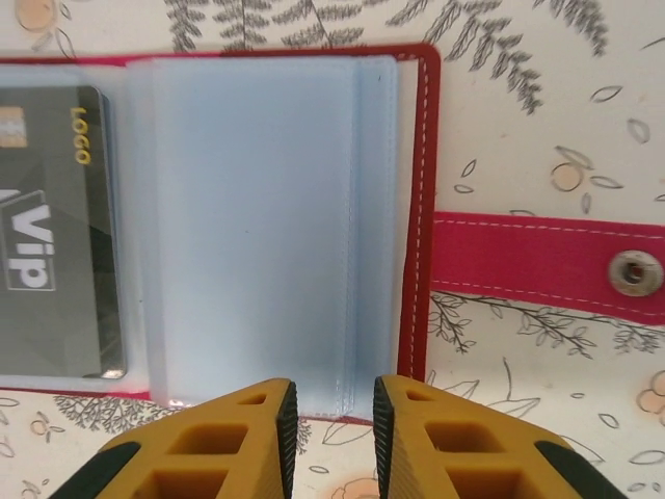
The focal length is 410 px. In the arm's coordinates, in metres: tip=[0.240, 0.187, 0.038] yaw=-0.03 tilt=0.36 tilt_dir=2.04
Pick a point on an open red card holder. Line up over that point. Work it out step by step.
Open red card holder: at (422, 208)
Spot straight below the gripper: (351, 354)
Gap right in the picture ~ 0.019 m
Gap up in the picture ~ 0.042 m
Picture right, in the arm's axes = (cos(yaw), sin(yaw)) = (cos(-0.03), sin(-0.03)) = (1.000, -0.030)
Picture up, in the arm's axes = (-sin(yaw), cos(yaw)) = (0.030, 1.000)
Move = gap right * picture right + gap up * picture up = 0.019 * (1.000, -0.030) + 0.042 * (0.030, 1.000) = (0.020, 0.041) m
Target = tip + move = (0.240, 0.187) + (0.020, 0.041) = (0.260, 0.228) m
Distance to move = sqrt(0.020**2 + 0.041**2) = 0.046 m
Lined up before moving (within 0.02 m)? 0.046 >= 0.02, so no
